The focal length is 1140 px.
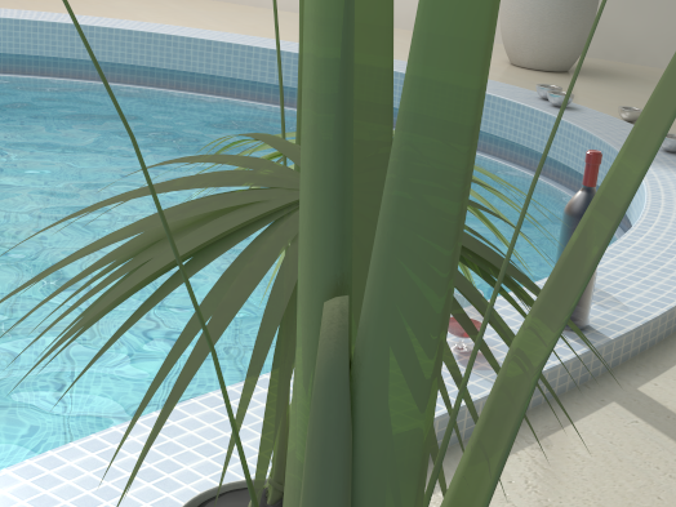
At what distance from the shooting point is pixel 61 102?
20.4 ft

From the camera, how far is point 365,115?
0.34m

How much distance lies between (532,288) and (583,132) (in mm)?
4427

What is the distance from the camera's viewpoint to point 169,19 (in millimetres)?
7835

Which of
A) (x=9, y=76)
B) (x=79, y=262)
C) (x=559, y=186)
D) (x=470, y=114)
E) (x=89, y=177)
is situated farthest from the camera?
(x=9, y=76)

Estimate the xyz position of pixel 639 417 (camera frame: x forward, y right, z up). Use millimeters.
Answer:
(2483, 665, -363)

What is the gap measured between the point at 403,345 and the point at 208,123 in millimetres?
5906

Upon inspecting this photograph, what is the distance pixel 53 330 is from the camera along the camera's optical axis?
3320mm

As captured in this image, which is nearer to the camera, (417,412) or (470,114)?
(470,114)

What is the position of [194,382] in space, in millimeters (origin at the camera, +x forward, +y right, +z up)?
(3071, -377, -341)

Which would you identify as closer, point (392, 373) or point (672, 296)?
point (392, 373)

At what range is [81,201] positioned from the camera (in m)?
4.54

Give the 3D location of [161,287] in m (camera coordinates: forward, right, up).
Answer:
(0.89, -0.13, -0.03)

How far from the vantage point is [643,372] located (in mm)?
2729

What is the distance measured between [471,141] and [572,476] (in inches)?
80.5

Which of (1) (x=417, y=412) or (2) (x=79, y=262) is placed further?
(2) (x=79, y=262)

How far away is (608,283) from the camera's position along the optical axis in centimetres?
310

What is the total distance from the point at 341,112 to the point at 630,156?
103mm

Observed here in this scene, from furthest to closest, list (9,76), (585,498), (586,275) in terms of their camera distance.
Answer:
(9,76), (585,498), (586,275)

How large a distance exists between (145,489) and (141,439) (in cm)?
17

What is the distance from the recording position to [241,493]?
1.44 m

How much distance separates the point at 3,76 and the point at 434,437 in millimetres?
6281

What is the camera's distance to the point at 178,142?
5622 mm
